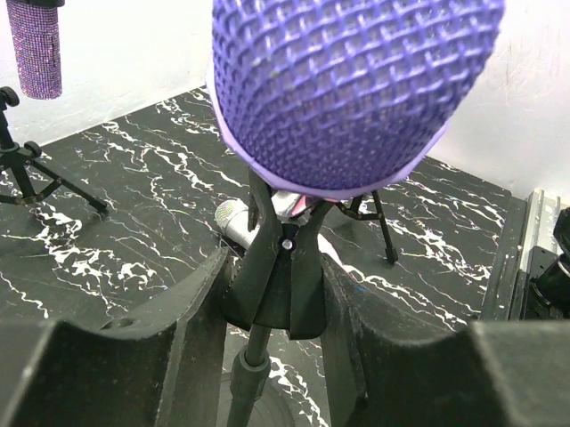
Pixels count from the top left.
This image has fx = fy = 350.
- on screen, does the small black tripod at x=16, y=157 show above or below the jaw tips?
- Above
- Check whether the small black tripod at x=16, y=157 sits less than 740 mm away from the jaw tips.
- Yep
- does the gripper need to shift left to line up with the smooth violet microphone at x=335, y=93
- Nope
